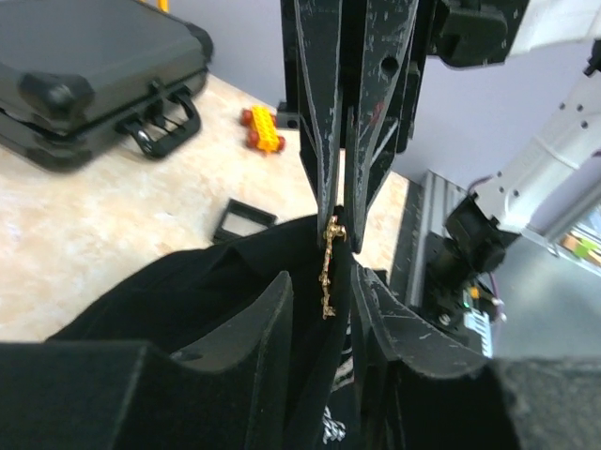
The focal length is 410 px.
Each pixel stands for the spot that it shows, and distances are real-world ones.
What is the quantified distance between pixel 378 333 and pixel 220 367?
0.04 metres

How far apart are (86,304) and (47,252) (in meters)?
0.07

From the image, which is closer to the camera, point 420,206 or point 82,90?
point 82,90

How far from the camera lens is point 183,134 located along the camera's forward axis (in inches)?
24.06

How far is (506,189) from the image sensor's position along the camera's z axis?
0.48m

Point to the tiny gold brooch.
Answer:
[327,279]

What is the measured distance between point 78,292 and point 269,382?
0.38 metres

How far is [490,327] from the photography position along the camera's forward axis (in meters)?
0.58

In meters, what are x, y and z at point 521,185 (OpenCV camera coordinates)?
(0.267, -0.048, 0.471)

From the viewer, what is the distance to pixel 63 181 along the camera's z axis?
0.50m

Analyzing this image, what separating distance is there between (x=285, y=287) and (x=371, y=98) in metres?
0.09

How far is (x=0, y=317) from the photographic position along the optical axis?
37.0cm

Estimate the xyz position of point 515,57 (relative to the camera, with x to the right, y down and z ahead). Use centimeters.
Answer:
(37.9, -29.6, 68.9)

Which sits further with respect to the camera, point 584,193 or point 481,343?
point 584,193

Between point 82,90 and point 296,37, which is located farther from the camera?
point 82,90

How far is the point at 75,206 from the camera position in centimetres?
48.0

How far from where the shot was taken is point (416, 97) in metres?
0.21

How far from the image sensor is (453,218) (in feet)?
1.80
